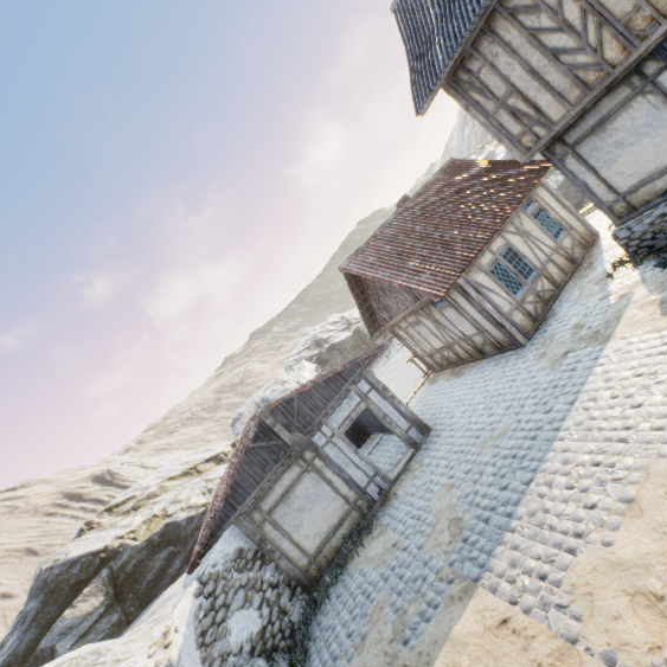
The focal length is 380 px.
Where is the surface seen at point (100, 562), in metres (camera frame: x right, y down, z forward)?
(-11.38, 11.14, 19.14)

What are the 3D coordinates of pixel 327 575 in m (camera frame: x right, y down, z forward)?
(-0.14, 6.48, 10.42)

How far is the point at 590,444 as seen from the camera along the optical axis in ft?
21.7

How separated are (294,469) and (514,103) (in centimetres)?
1122

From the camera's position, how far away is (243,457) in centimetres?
1074

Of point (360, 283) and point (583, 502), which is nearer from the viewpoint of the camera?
point (583, 502)

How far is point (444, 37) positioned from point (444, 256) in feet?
19.1

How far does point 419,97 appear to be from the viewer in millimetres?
9980

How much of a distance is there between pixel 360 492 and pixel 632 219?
1045 centimetres

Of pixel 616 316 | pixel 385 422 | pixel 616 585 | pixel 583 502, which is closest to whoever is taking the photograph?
pixel 616 585

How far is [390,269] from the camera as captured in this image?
12.8m

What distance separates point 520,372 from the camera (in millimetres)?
10564

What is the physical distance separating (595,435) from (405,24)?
1157 centimetres

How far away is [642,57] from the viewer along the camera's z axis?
23.7 ft

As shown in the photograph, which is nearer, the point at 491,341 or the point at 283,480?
the point at 283,480

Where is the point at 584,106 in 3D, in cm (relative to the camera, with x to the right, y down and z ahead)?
(545, -493, 795)

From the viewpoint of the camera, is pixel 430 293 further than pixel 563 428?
Yes

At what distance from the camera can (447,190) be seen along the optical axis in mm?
14962

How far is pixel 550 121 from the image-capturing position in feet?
28.3

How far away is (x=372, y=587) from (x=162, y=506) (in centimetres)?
1692

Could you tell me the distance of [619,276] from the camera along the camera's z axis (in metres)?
10.1

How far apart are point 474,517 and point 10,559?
4875cm

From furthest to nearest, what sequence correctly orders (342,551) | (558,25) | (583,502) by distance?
1. (342,551)
2. (558,25)
3. (583,502)
